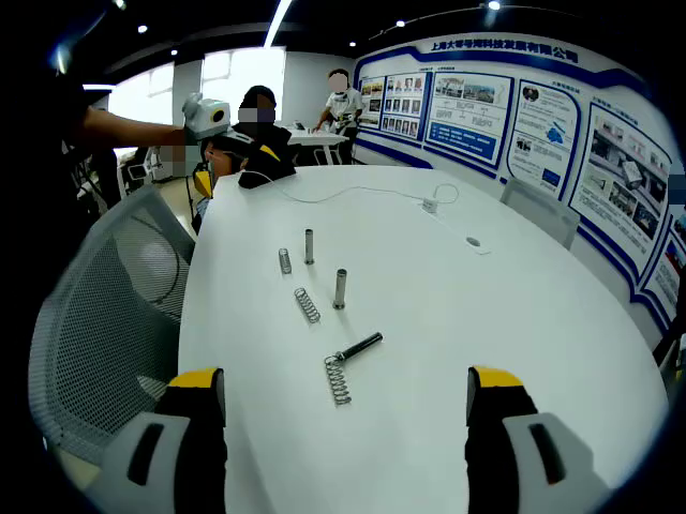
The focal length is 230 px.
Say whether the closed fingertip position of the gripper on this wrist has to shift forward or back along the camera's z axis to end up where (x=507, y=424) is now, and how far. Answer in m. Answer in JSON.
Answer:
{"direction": "back", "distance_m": 0.078}

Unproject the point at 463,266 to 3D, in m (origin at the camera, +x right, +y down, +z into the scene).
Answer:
(0.228, 0.001, 0.401)

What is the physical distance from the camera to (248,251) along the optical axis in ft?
1.235

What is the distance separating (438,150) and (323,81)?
3.026 m

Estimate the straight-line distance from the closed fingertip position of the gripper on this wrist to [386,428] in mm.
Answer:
109

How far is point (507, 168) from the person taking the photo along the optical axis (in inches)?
65.19

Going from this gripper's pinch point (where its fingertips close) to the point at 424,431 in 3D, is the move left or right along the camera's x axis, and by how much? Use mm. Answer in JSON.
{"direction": "right", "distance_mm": 72}

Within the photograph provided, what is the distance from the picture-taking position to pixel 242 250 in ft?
1.236

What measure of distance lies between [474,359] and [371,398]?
0.470ft

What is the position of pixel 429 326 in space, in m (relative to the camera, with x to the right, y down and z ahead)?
(0.110, 0.081, 0.280)

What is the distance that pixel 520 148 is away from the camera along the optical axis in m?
1.437

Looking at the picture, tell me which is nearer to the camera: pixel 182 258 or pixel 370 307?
pixel 370 307

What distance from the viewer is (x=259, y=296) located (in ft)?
0.969

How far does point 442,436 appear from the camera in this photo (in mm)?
162

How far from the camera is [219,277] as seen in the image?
12.33 inches

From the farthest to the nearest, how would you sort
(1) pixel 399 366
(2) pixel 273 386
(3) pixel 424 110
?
(3) pixel 424 110 > (1) pixel 399 366 > (2) pixel 273 386

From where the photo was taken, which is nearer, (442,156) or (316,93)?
(442,156)

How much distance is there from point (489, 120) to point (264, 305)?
2.588 meters

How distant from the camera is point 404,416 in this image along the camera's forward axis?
18.3cm

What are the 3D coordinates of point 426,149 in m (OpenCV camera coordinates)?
(1.065, -1.564, 2.627)

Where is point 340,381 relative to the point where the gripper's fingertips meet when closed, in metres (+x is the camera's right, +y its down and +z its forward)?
(-0.011, 0.058, 0.086)

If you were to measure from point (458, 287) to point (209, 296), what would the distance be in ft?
1.284

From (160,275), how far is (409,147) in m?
3.383

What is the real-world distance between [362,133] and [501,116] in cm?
295.8

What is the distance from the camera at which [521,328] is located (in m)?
0.278

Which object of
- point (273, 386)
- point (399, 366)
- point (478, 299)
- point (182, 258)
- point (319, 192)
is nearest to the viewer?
point (273, 386)

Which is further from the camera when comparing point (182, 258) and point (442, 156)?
point (442, 156)
